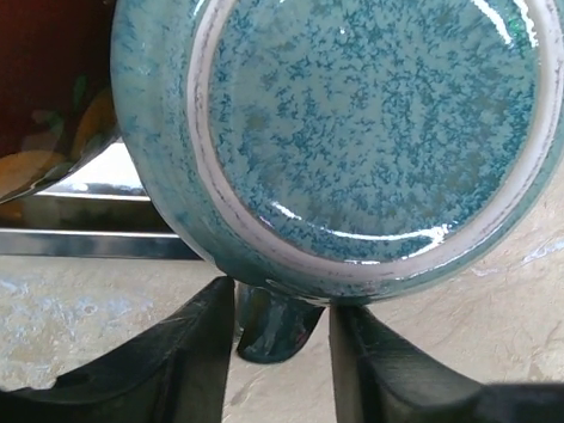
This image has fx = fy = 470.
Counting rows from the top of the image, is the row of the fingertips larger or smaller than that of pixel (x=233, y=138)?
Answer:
larger
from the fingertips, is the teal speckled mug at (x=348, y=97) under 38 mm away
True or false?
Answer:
false
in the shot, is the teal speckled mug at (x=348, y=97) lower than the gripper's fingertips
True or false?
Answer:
false
